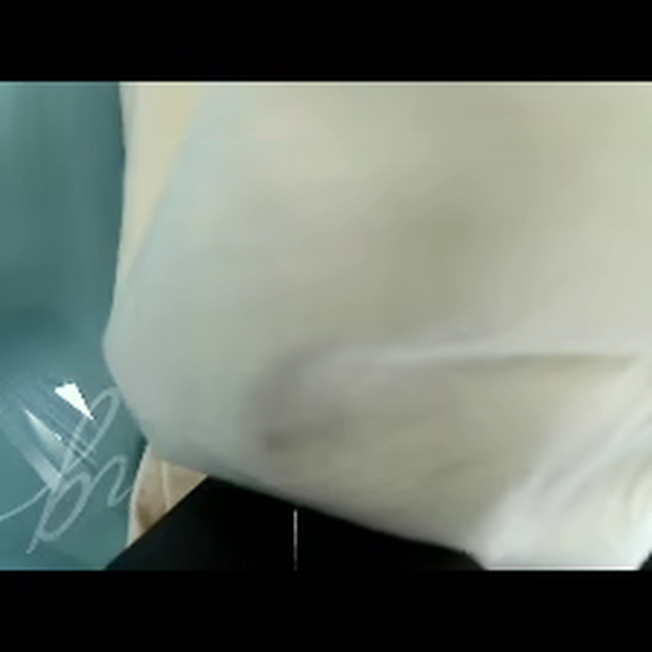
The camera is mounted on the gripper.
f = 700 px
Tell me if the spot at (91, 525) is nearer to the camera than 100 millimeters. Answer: no
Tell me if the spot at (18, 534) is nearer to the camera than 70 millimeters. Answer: no
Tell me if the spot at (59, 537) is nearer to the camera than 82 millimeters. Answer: no
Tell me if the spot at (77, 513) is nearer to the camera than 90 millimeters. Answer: no
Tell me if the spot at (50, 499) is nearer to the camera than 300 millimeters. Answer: yes
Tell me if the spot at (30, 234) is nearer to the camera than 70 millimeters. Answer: no
